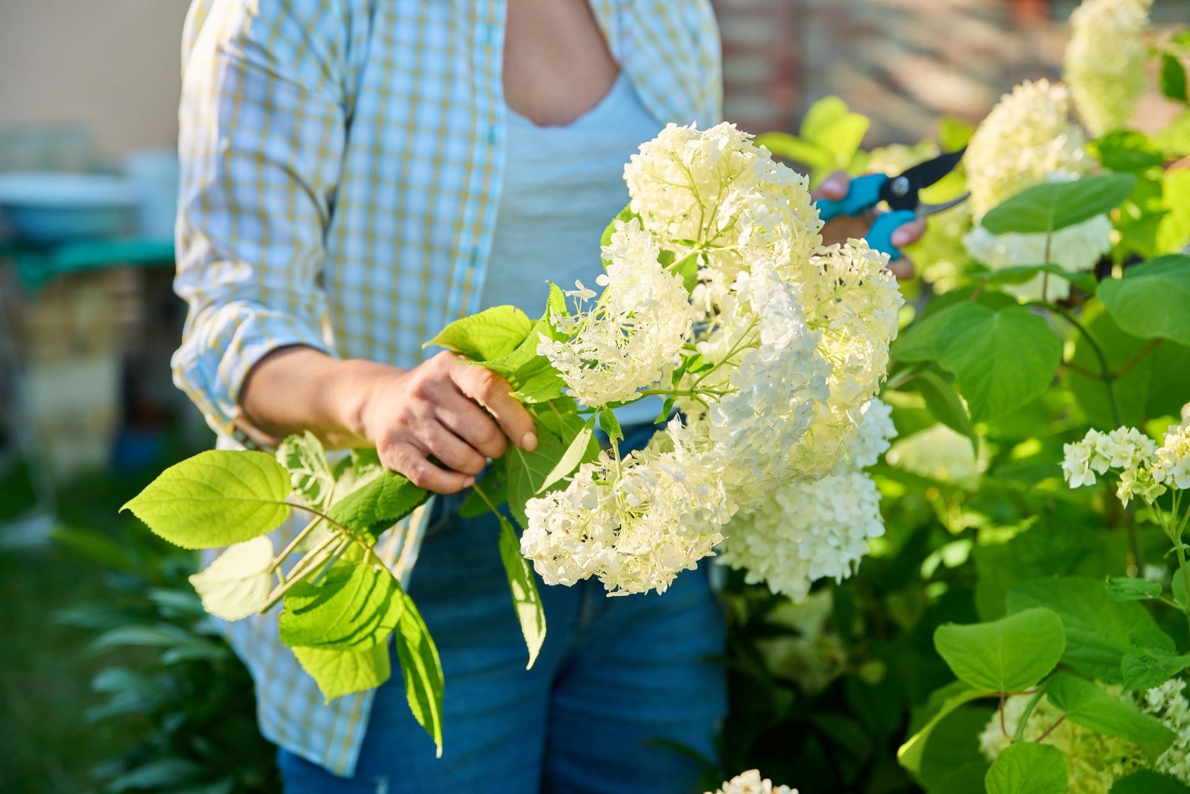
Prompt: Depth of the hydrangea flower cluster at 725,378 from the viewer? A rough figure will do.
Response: 957mm

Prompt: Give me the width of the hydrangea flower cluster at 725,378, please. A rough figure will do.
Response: 195mm

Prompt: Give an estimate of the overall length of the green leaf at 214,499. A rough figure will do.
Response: 104mm

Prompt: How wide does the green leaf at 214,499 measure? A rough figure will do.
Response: 60mm

